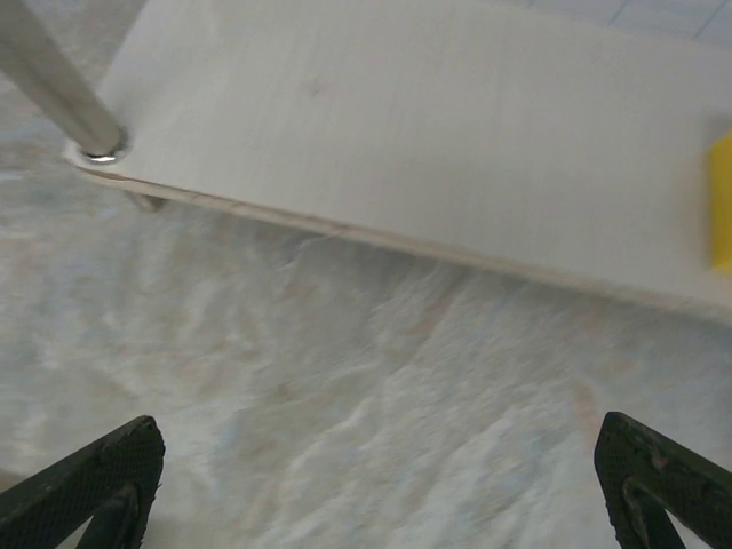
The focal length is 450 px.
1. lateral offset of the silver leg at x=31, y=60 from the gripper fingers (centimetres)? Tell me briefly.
Looks like 15.3 centimeters to the left.
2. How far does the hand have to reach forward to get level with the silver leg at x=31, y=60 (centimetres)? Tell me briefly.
14.4 centimeters ahead.
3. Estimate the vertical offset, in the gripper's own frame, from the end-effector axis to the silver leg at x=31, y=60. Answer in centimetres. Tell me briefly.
Move the gripper 7.3 centimeters up.
